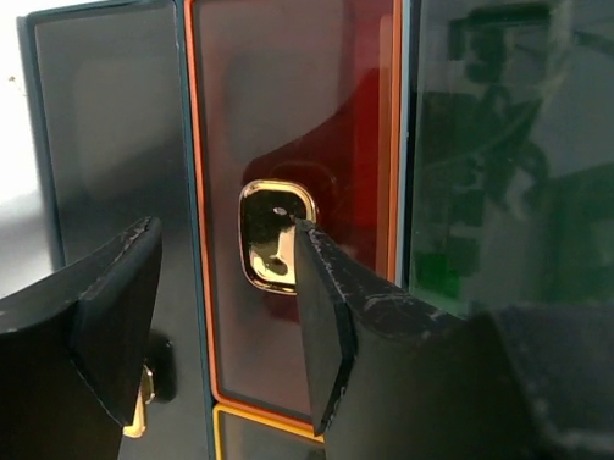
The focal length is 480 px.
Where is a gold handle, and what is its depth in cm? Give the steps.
Position in the image: (272, 206)
Opposite edges: (262, 288), (283, 180)
Apparent size = √((283 − 262)² + (288 − 180)²) = 110 px
Physical size ≈ 3.9 cm
Depth = focal length × physical size ÷ apparent size = 480 × 3.9 ÷ 110 = 17.0 cm
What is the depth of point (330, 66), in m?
0.149
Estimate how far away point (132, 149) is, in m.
0.191
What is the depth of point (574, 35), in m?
0.120
